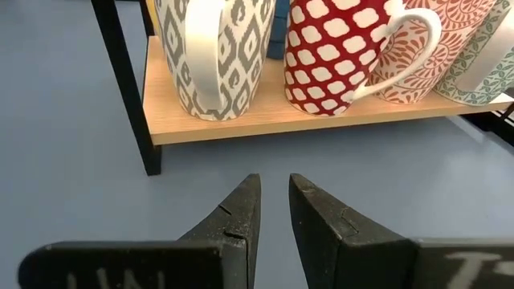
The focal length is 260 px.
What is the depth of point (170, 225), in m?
0.192
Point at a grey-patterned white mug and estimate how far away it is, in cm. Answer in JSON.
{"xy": [214, 30], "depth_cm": 14.5}
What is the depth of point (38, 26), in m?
0.438
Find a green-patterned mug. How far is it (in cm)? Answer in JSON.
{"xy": [479, 76], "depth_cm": 24.4}
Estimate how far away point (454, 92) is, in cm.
26.5
